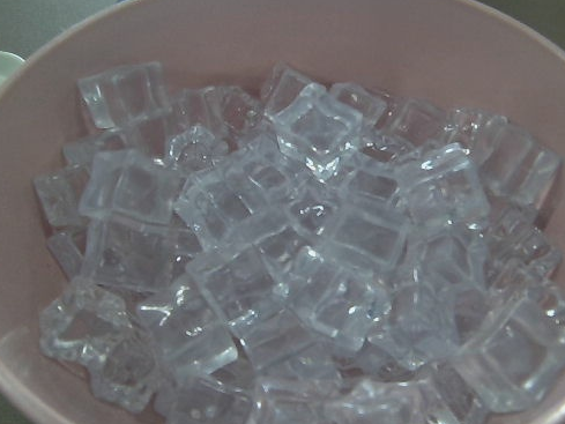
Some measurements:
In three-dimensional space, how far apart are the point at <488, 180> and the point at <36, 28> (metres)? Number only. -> 0.317
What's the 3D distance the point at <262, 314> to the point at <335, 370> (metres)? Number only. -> 0.028
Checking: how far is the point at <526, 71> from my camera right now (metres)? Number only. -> 0.208
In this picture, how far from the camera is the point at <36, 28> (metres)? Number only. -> 0.371
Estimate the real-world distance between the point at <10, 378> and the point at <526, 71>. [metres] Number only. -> 0.201
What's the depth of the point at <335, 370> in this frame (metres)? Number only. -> 0.161
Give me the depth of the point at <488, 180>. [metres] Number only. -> 0.211
